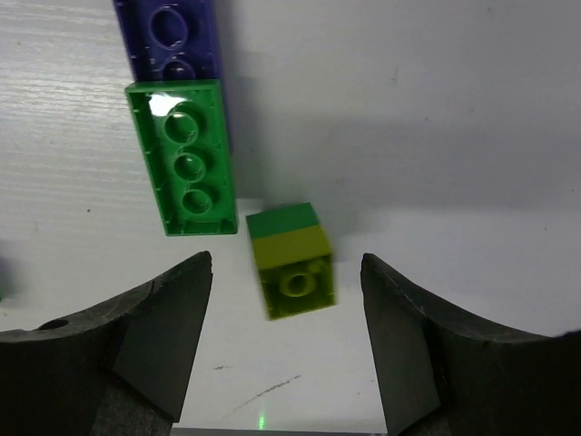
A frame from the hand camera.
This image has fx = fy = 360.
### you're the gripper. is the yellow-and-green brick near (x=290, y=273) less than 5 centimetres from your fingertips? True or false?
true

